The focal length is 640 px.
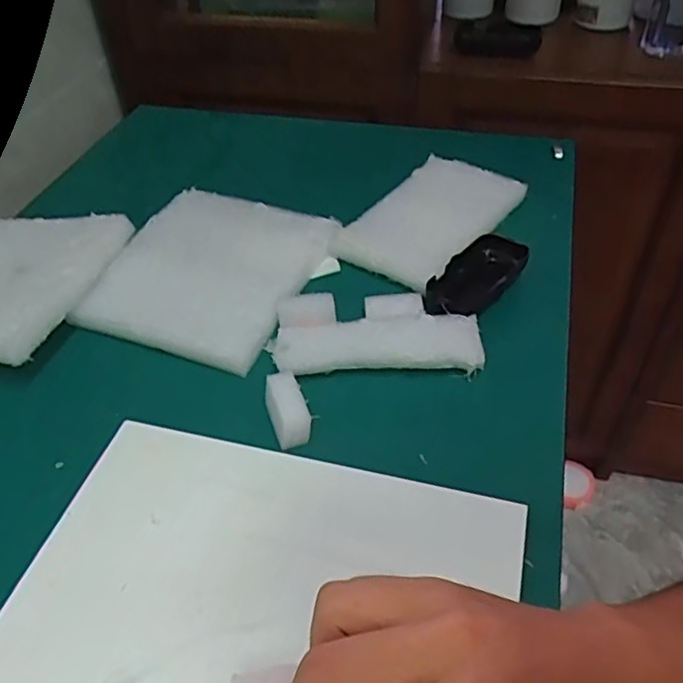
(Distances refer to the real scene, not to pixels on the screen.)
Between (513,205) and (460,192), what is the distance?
0.058 meters

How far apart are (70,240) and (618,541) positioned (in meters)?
1.141

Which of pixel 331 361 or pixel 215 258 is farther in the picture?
pixel 215 258

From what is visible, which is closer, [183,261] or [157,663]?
[157,663]

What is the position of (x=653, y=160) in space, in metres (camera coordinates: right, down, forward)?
(0.432, -0.250, 0.878)

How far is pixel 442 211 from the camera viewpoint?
0.661m

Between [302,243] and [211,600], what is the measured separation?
1.168 ft

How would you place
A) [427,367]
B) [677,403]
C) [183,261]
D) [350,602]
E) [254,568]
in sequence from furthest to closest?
[677,403] > [183,261] > [427,367] > [254,568] > [350,602]

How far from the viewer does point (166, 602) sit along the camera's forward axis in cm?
38.4

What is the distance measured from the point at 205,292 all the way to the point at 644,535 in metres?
1.078

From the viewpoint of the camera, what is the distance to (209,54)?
3.137 feet

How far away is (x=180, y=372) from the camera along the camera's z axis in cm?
53.4

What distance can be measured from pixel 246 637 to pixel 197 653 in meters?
0.029

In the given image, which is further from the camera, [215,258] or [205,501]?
[215,258]

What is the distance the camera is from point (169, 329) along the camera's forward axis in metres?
0.551

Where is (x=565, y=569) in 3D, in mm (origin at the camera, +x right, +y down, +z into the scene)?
(415, 422, 1174)

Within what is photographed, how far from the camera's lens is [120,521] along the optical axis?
425 mm

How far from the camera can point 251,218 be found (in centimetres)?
66.2

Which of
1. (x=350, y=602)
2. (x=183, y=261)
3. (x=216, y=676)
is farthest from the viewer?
(x=183, y=261)

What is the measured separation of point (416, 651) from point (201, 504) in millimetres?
255

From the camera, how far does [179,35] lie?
0.940 meters

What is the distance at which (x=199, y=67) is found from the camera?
970mm

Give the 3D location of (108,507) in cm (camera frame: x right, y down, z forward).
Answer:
(-15.9, 11.3, 43.4)
